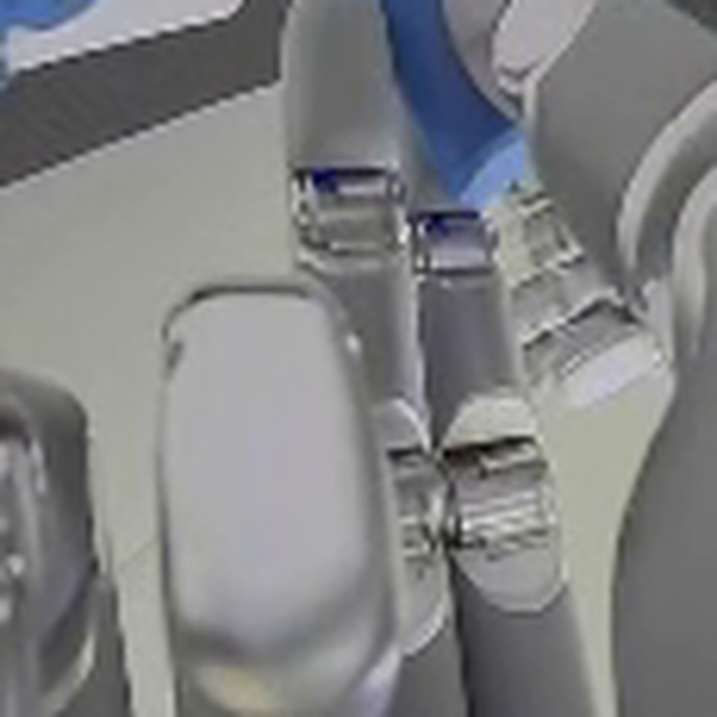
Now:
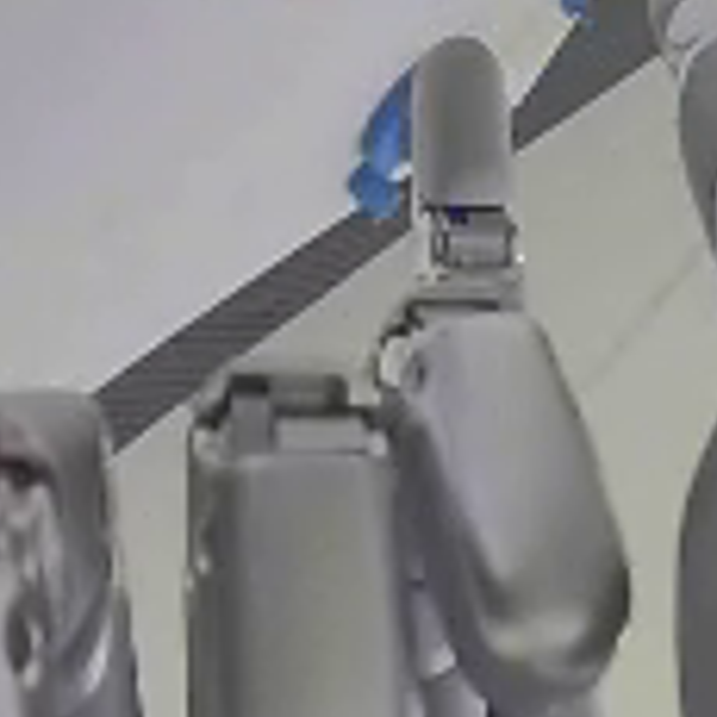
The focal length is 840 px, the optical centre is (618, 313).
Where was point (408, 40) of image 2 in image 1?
out of view
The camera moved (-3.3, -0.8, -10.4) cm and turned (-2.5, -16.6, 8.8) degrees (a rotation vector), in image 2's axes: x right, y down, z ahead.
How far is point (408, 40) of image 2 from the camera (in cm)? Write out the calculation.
Match in image 1: out of view, so can't triangulate
Depth by eye ≈ 30.4 cm
